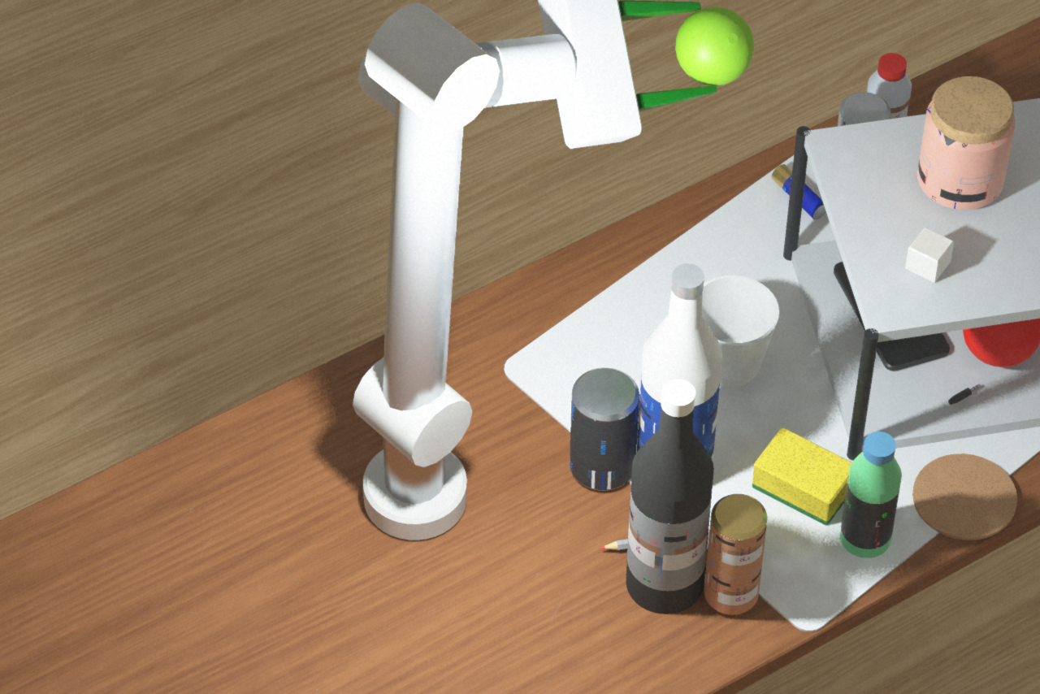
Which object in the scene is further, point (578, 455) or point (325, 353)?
point (325, 353)

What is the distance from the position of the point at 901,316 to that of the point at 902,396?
18.5cm

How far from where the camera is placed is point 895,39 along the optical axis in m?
4.639

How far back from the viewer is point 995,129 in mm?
3093

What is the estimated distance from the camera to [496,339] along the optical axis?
10.902 feet

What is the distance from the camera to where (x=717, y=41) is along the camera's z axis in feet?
9.952

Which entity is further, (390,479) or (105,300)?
(105,300)

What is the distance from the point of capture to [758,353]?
3238mm

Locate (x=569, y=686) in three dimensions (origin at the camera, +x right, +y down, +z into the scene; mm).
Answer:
(47, 322, 3060)

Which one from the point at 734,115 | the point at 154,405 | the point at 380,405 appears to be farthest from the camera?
the point at 734,115

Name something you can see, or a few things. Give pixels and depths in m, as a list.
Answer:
- can [735,553]: 3.023 m
- jar [966,143]: 3.099 m

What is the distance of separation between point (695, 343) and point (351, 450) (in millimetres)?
406

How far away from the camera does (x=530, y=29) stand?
464.6 cm

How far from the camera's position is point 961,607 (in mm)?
4026

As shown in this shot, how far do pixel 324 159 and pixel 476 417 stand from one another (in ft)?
4.238

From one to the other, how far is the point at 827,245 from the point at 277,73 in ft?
4.619

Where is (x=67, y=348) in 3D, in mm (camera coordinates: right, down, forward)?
(-600, 2, 4275)

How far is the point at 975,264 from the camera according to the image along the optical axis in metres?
3.133
